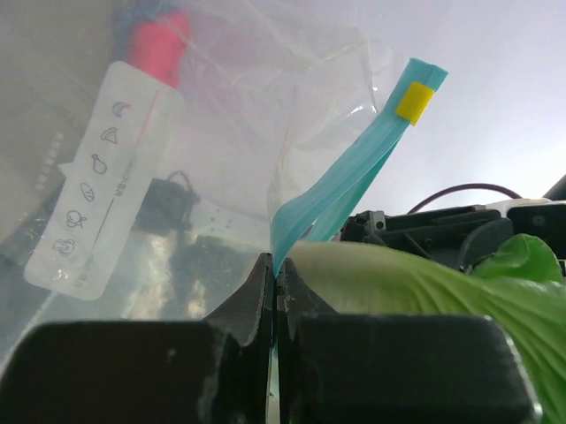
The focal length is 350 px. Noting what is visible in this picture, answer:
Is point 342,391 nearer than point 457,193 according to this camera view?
Yes

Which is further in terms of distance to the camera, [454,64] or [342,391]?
[454,64]

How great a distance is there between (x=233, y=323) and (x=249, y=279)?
0.033 meters

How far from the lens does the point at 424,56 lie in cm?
66.7

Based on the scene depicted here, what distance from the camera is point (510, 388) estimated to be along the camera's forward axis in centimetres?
3.0

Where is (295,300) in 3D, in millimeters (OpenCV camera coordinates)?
(3, 22, 89)

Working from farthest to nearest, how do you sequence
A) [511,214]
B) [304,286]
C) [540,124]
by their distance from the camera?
[540,124] → [511,214] → [304,286]

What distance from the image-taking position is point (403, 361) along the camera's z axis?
0.101 ft

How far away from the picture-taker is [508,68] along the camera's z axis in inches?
26.13

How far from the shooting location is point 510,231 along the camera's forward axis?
0.248m

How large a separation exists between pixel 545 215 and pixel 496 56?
53.7 cm

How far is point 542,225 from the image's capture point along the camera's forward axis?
0.258m

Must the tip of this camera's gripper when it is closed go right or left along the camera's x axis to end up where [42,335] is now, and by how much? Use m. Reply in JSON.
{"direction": "left", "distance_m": 0.020}

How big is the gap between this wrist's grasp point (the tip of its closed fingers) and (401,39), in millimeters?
652

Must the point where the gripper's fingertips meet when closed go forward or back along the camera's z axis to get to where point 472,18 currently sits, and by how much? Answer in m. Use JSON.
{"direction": "forward", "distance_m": 0.468}

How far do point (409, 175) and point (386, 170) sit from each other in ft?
0.192

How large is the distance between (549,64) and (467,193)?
1.039 ft

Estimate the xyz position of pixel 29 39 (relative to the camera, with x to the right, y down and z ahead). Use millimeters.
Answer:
(-238, -164, 322)

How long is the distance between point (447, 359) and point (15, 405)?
0.037 metres

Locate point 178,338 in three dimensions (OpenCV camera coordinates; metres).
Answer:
(-0.010, 0.012, 0.032)

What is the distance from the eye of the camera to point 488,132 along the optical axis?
0.753 metres

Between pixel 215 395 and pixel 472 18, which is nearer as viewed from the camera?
pixel 215 395

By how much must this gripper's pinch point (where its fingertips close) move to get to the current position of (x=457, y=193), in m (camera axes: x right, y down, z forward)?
(0.439, -0.069, 0.716)

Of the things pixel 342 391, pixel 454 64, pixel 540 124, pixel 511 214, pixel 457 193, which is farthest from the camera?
pixel 457 193

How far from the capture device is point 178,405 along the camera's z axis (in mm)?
28

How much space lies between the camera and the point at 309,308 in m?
0.084
